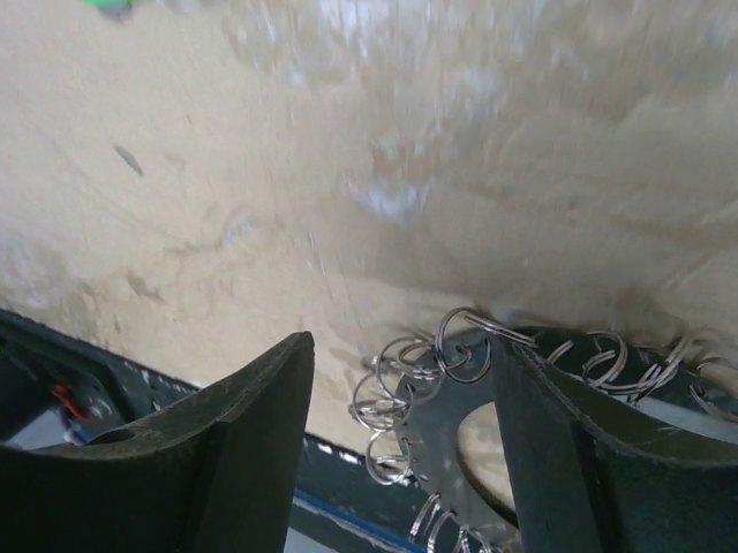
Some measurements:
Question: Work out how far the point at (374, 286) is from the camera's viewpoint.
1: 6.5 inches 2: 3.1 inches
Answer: 1

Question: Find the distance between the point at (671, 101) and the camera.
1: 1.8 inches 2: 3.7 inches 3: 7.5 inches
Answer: 2

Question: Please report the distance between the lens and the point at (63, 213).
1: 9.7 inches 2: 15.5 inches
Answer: 1

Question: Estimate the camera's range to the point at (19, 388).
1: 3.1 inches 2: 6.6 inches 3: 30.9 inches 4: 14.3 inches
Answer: 4

